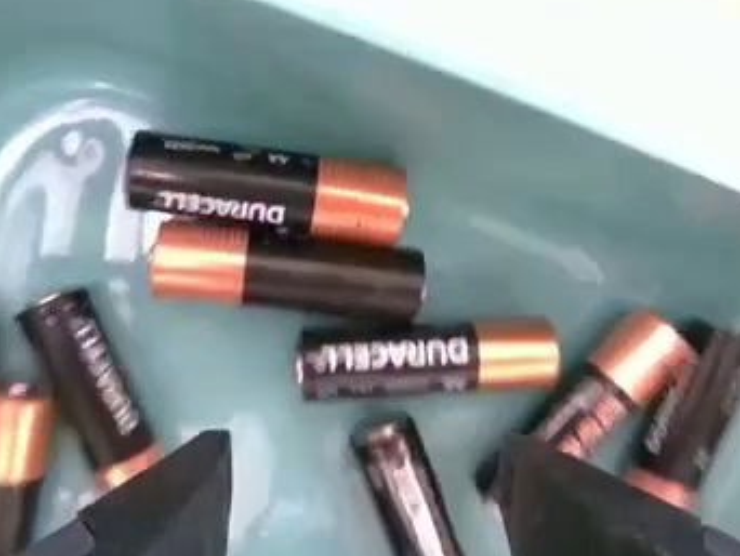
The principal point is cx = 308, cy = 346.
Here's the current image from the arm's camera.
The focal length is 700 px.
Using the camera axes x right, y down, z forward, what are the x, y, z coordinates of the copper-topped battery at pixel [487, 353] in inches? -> (1.2, 0.0, 4.9)
